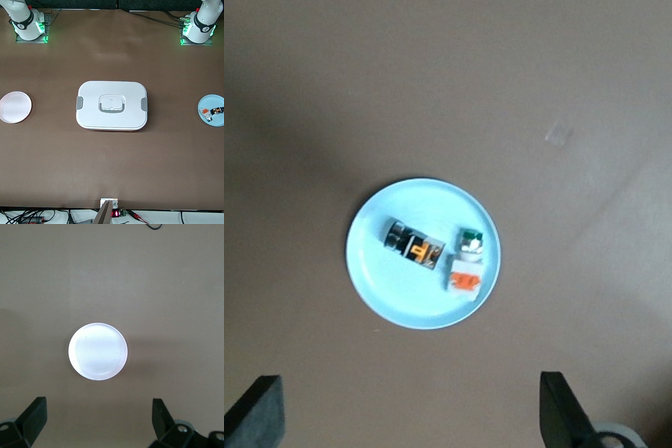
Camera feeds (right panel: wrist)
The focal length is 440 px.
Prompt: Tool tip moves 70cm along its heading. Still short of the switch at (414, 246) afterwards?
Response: no

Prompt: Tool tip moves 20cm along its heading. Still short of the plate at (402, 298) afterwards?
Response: yes

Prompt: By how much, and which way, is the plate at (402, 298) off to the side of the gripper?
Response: left: 38mm

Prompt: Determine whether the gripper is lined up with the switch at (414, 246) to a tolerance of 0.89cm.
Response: no

